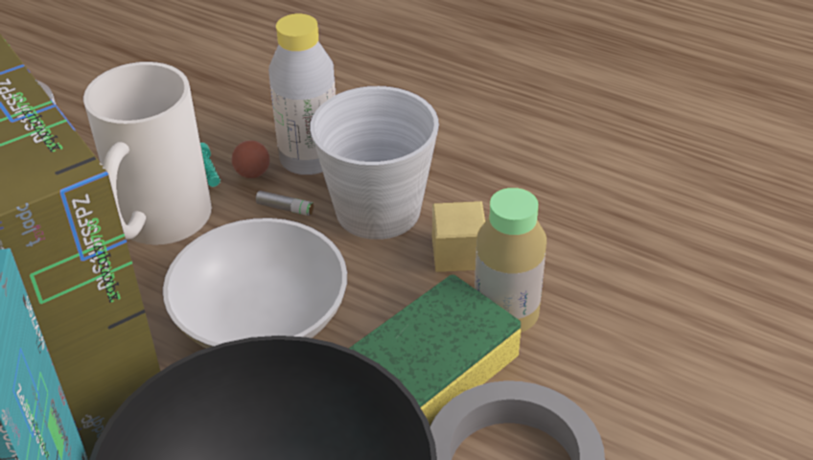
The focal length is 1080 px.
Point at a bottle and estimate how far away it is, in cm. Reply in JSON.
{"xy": [299, 90], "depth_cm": 80.1}
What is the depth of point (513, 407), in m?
0.667
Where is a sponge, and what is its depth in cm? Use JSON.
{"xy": [444, 343], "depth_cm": 68.2}
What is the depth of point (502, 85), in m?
0.941
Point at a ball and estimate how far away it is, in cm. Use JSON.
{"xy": [250, 159], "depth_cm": 83.4}
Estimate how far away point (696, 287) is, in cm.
76.1
